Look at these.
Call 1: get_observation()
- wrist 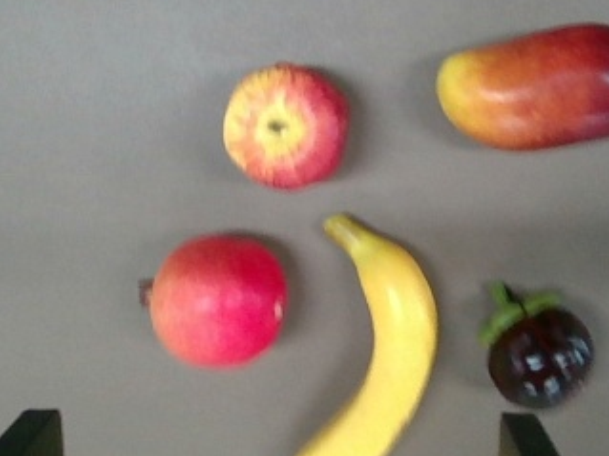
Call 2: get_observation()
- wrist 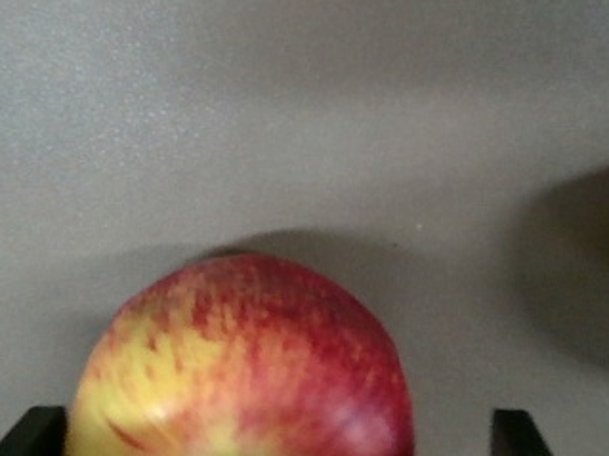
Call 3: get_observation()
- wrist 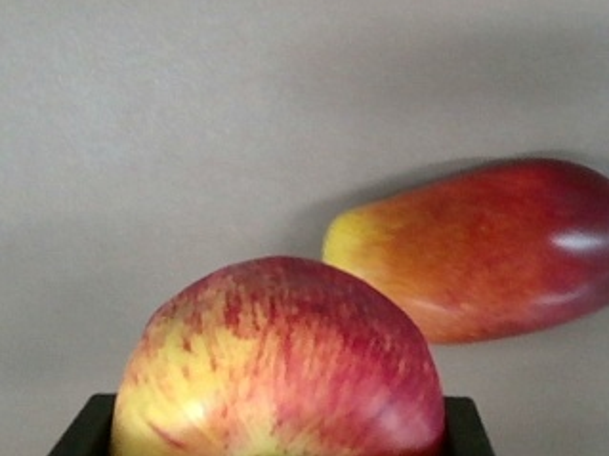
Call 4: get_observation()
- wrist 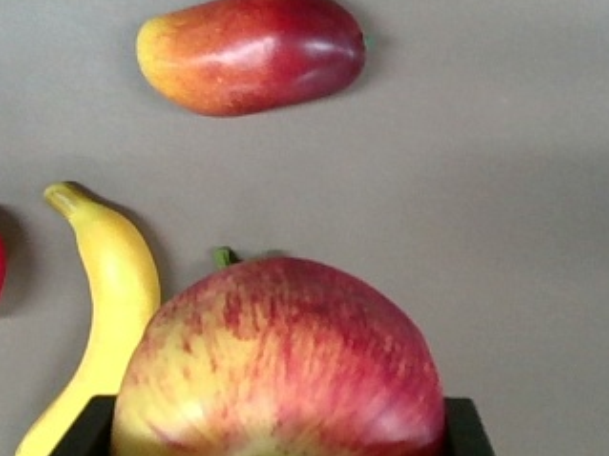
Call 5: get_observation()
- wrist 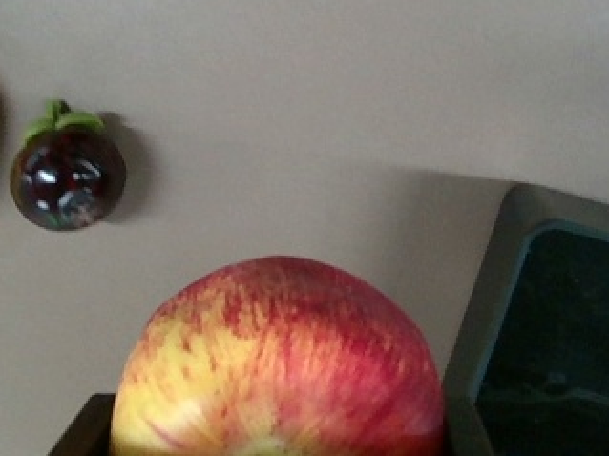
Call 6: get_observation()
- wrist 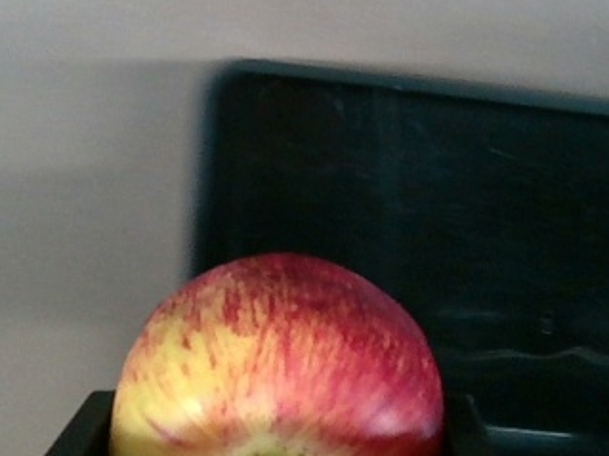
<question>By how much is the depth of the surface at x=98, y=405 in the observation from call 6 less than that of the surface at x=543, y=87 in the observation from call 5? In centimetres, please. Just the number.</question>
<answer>23.8</answer>
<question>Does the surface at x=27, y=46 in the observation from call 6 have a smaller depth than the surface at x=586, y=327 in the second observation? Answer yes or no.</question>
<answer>No.</answer>
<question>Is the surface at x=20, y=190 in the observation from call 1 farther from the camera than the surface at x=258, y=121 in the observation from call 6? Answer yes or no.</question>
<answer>Yes.</answer>
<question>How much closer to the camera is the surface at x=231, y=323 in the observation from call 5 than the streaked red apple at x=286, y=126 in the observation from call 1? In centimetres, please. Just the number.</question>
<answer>25.4</answer>
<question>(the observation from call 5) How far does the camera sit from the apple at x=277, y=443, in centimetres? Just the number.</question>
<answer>13.3</answer>
